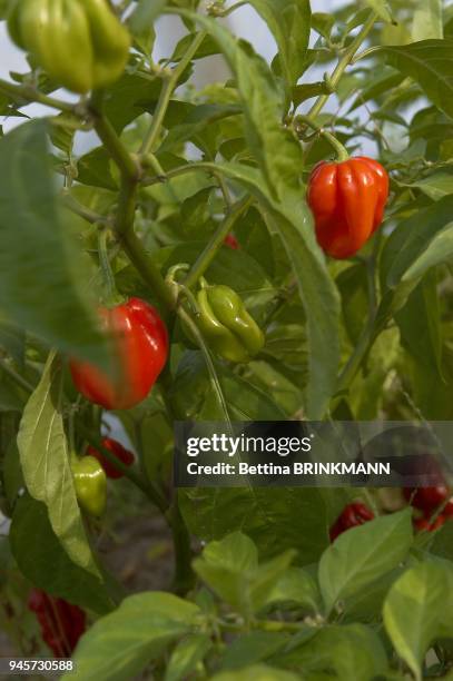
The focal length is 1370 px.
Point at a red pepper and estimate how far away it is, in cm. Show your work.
Pixel: (129, 356)
Endpoints: (101, 405), (151, 306)
Span in the image = √((151 − 101)² + (405 − 306)²) = 111 px
Physical span ≈ 4.6 cm
Depth = focal length × physical span / span in the image = 1370 × 4.6 / 111 = 56.8 cm
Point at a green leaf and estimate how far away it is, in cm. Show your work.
Pixel: (51, 465)
Endpoints: (49, 356), (76, 563)
Span in the image = √((76 − 49)² + (563 − 356)²) = 209 px
Physical span ≈ 9.0 cm
Depth = focal length × physical span / span in the image = 1370 × 9.0 / 209 = 59.0 cm
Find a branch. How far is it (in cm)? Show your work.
Pixel: (168, 95)
Endpoints: (141, 155), (200, 31)
Span in the image = √((200 − 141)² + (155 − 31)²) = 137 px
Physical span ≈ 5.6 cm
Depth = focal length × physical span / span in the image = 1370 × 5.6 / 137 = 56.0 cm
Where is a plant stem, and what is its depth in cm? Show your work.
Pixel: (128, 206)
Endpoints: (97, 92), (164, 308)
Span in the image = √((164 − 97)² + (308 − 92)²) = 226 px
Physical span ≈ 9.2 cm
Depth = focal length × physical span / span in the image = 1370 × 9.2 / 226 = 55.8 cm
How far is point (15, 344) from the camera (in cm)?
61.0
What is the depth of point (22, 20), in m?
0.465
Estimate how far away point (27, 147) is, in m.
0.462
